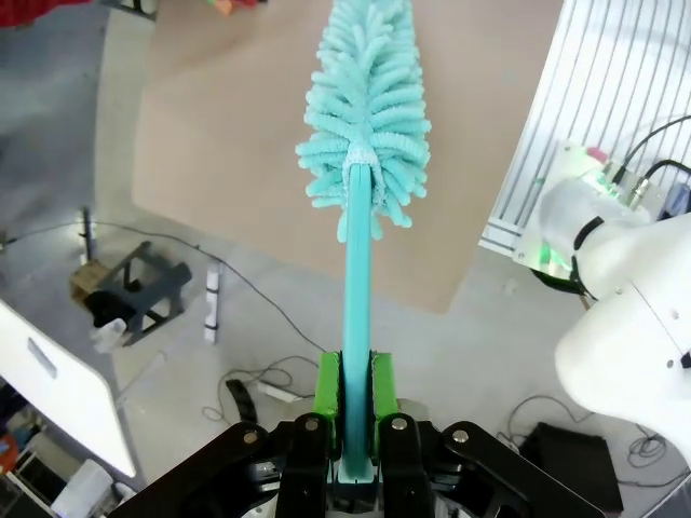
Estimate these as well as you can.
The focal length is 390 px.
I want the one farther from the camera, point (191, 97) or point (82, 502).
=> Point (82, 502).
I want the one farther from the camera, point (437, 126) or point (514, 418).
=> Point (514, 418).
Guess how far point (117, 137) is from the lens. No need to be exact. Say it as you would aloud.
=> Five feet.
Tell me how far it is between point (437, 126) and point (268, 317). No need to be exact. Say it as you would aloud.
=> Five feet.
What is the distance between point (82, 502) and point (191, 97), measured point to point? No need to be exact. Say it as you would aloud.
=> Fifteen feet.
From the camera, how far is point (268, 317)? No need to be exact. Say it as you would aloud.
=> Six feet.
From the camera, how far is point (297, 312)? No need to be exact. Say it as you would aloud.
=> Six feet.
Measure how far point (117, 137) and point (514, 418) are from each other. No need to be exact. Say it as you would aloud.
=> Eight feet.
